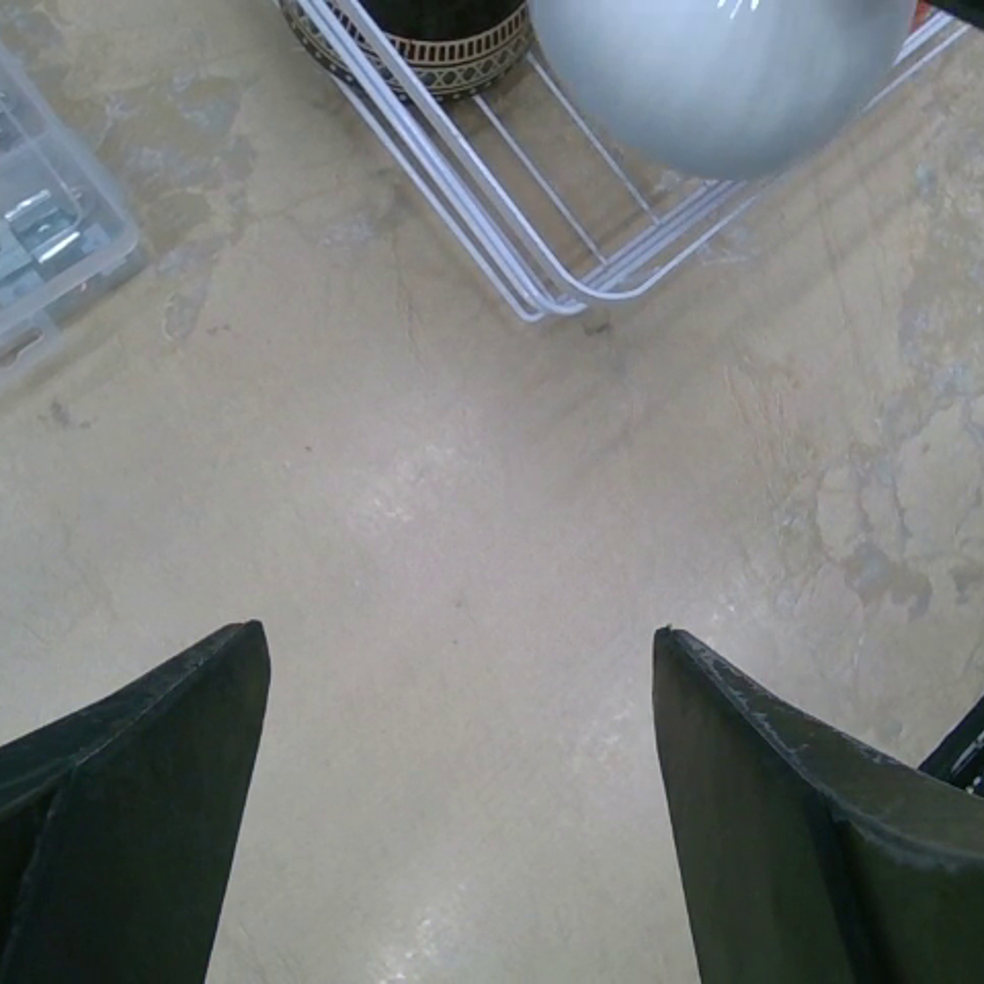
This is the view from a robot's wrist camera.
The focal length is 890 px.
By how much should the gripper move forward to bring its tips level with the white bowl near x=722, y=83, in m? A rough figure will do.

around 0.17 m

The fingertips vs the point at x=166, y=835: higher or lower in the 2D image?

higher

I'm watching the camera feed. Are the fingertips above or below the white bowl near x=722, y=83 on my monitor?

below

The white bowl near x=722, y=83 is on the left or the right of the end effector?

right

